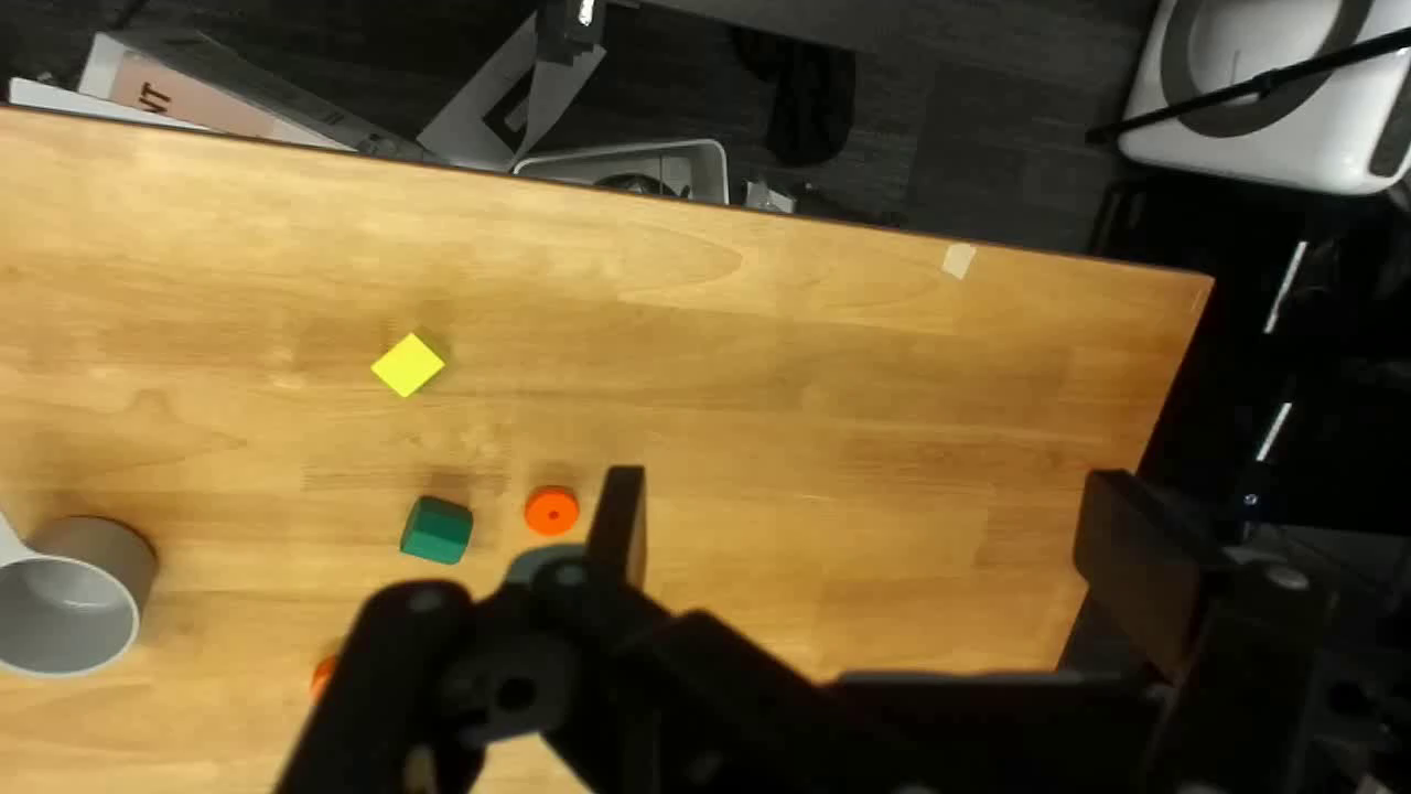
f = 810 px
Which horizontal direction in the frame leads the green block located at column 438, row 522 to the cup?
Left.
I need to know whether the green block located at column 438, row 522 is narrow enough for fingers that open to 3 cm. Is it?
No.
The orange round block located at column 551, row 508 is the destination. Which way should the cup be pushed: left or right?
Right.
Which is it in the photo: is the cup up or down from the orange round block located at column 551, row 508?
Down.
